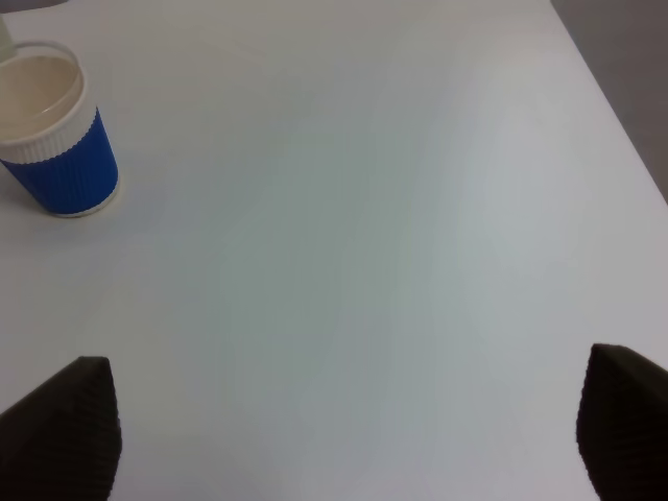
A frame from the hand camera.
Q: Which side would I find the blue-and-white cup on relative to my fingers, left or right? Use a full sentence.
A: The side of the gripper that the blue-and-white cup is on is the left.
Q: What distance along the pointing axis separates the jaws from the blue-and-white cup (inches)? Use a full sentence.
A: Projected onto the approach axis, the distance from the fingertips to the blue-and-white cup comes to 11.0 inches.
